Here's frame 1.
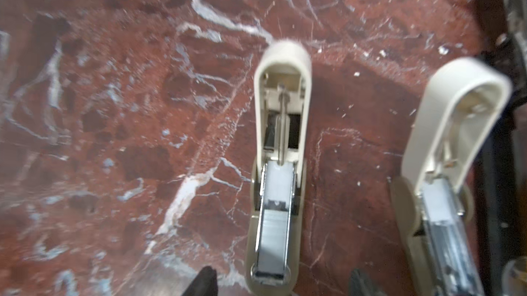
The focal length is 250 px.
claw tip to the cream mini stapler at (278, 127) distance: 5.8 centimetres
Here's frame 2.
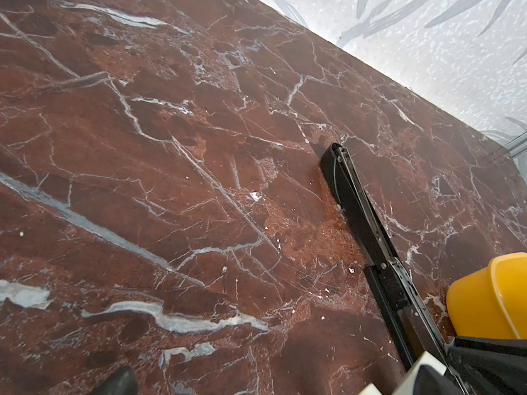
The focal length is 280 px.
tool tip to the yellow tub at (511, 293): 44.6 centimetres
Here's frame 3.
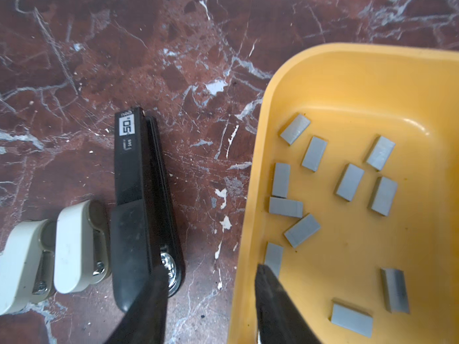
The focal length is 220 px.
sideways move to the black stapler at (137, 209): left: 4.9 centimetres
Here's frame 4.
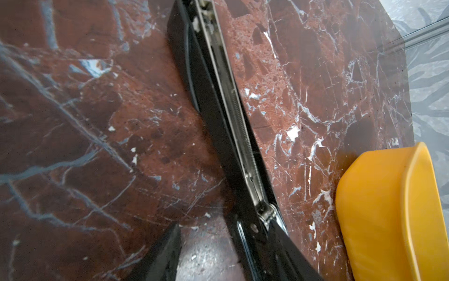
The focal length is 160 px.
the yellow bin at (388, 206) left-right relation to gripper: right
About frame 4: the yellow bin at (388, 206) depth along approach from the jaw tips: 4.5 centimetres
